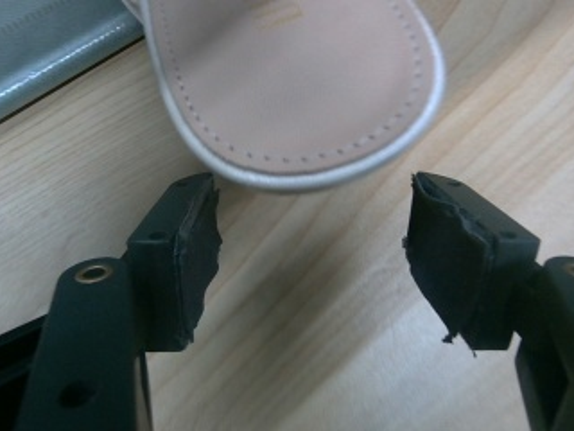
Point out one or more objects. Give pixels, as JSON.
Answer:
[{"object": "sandal", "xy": [302, 88]}]

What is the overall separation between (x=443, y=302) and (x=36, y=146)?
0.13m

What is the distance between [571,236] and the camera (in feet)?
0.45

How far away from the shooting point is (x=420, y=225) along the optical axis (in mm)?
98

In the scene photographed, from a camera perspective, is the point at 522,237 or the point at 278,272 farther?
the point at 278,272

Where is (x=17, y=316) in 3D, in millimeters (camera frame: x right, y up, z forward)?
(-83, -31, 117)

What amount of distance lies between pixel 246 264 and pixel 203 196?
4.0 centimetres

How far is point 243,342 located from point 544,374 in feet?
0.26

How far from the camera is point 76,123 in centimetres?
13.2

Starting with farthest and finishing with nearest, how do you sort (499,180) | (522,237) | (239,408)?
(499,180)
(239,408)
(522,237)

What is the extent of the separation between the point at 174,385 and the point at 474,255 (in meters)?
0.09

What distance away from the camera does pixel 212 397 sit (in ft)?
0.38

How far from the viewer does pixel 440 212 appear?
0.289ft

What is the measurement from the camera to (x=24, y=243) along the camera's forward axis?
0.402 feet

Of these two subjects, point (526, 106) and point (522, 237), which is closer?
point (522, 237)

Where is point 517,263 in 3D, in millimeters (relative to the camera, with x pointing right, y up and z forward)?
(43, -9, 73)

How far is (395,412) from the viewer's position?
0.394 feet

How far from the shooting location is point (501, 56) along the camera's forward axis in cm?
15.2
